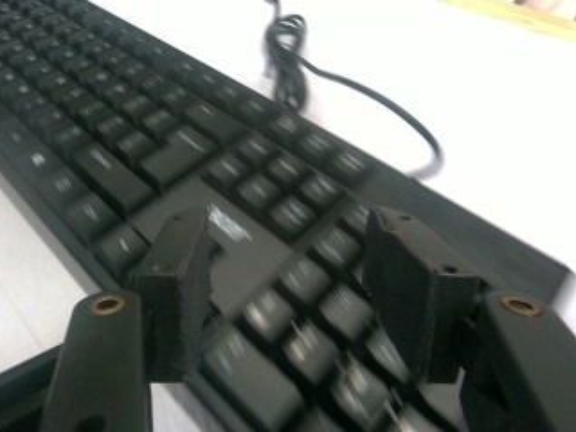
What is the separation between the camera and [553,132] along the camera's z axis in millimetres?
246

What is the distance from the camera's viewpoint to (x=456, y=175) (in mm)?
216

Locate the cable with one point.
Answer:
(378,98)

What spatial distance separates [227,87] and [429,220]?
0.127 metres

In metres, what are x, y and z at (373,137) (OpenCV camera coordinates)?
(0.048, -0.045, 0.229)

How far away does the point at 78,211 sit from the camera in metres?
0.156

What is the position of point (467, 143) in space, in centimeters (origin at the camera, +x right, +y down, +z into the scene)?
(10.2, -4.2, 23.3)

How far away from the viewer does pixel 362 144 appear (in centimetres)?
22.4

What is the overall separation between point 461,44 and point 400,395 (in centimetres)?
28.1

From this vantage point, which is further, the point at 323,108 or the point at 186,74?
the point at 323,108

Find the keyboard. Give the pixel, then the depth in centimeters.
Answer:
(96, 116), 19.4 centimeters

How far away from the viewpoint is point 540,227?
7.76 inches

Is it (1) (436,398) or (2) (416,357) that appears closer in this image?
(2) (416,357)

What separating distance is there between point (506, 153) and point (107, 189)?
213 mm

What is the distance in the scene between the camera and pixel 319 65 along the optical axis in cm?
27.7

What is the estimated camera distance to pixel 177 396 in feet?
0.429

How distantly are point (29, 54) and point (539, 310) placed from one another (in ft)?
0.939

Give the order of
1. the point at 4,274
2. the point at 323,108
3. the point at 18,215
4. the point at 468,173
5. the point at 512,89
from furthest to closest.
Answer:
the point at 512,89 → the point at 323,108 → the point at 468,173 → the point at 18,215 → the point at 4,274

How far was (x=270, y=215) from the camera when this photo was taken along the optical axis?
0.525 ft
